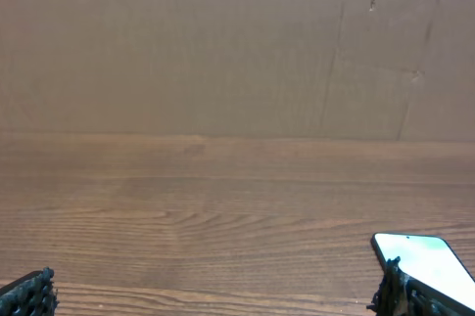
| fingertip distance (the phone) | 31.8 cm |
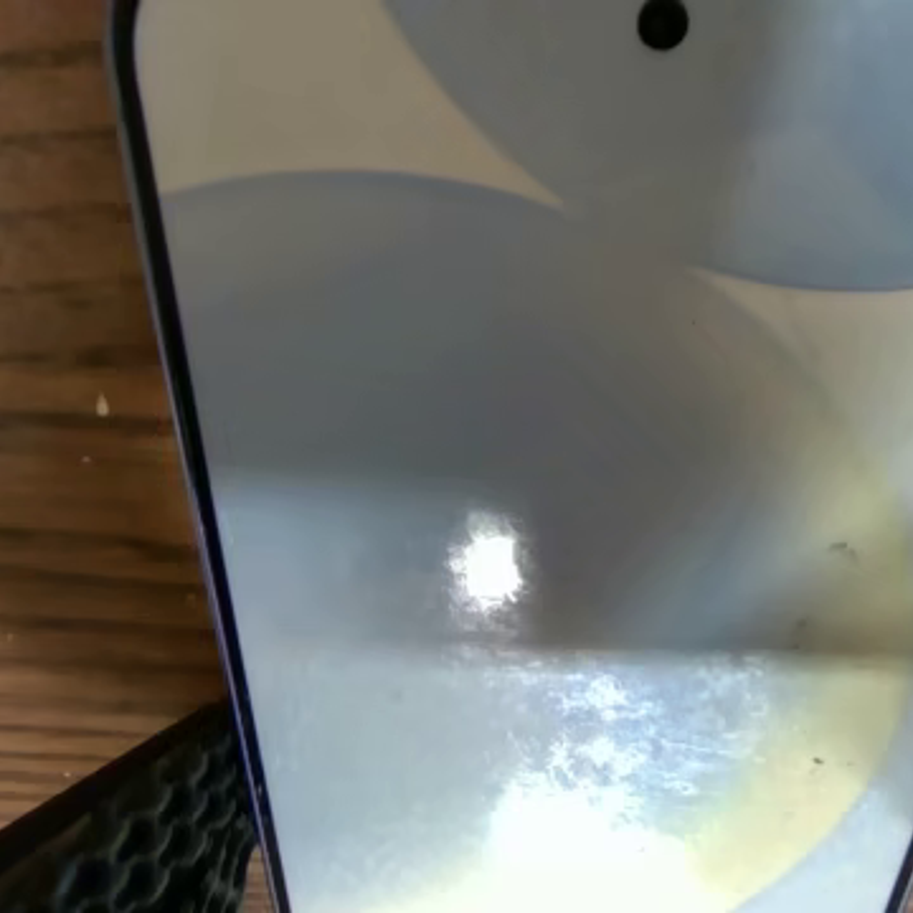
| fingertip distance (the phone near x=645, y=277) | 5.8 cm |
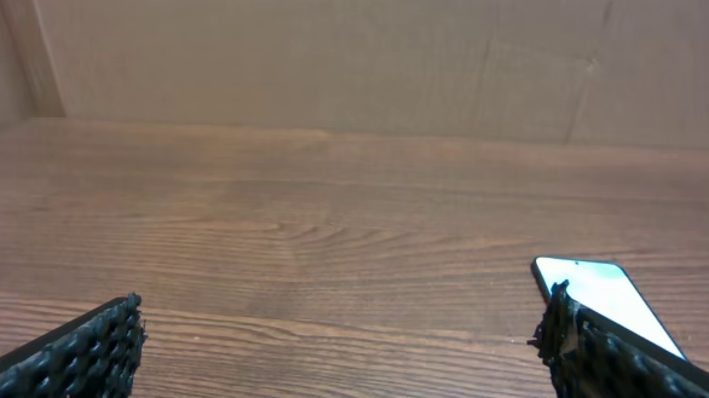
| fingertip distance (the phone) | 32.5 cm |
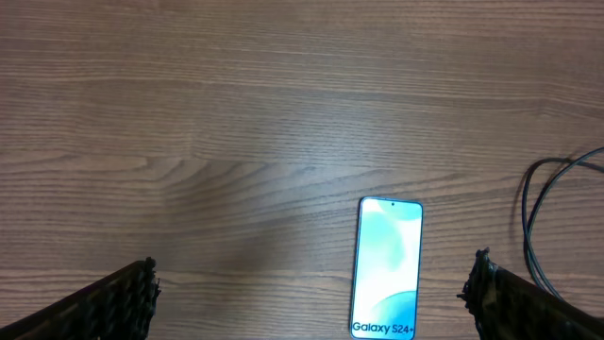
| fingertip distance (the phone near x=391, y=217) | 27.7 cm |
